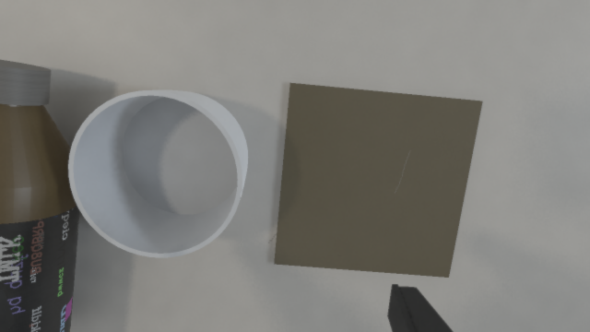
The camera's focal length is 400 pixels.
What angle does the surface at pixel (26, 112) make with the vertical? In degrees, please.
22
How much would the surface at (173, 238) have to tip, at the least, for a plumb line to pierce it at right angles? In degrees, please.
88
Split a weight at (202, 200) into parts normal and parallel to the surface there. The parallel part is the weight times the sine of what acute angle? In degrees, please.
0
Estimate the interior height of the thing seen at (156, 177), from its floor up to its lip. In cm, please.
4.0
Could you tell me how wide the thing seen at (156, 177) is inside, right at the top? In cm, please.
6.0
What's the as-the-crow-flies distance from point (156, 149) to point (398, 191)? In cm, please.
11.6
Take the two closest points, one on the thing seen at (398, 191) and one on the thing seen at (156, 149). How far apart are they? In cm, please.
1.6
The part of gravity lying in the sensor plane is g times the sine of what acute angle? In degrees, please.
13
